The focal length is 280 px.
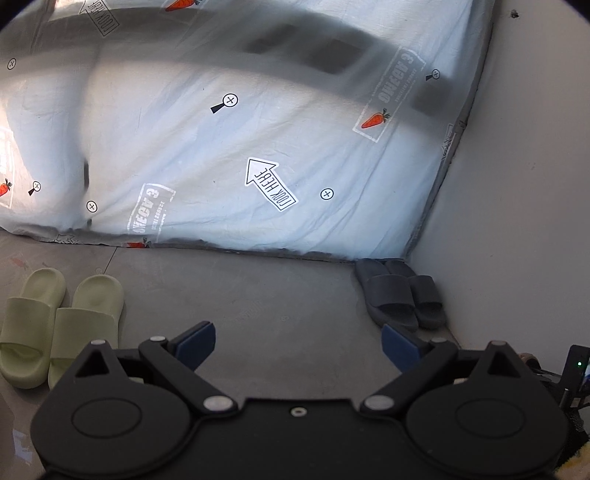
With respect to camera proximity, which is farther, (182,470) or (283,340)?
(283,340)

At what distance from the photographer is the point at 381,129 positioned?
0.529 meters

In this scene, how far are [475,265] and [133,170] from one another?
2.552 feet

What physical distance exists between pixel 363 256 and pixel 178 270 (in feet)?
1.554

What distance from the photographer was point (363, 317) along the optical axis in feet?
1.874

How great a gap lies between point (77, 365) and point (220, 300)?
444mm

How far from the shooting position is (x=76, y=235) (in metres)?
0.489

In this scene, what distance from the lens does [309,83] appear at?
45.2cm

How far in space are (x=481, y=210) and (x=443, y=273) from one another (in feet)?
0.634

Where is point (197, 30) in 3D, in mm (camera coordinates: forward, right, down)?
(341, -183, -399)

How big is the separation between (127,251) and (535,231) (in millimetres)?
869

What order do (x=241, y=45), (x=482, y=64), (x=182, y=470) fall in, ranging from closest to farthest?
(x=182, y=470) → (x=241, y=45) → (x=482, y=64)

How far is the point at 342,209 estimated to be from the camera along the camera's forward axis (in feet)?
2.078

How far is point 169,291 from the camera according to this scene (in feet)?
1.551

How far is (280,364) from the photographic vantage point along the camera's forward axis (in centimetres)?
41.5

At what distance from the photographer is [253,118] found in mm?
471

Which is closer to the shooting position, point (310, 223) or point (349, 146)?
point (349, 146)

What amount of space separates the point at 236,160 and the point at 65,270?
0.426 meters

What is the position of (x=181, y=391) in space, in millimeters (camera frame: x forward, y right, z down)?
(62, -31, 36)

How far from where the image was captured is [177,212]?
53.9 centimetres

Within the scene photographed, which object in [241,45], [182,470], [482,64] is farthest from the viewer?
[482,64]

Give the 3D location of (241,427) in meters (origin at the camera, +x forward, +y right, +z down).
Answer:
(0.051, -0.013, 0.038)

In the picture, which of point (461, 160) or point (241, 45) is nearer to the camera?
point (241, 45)
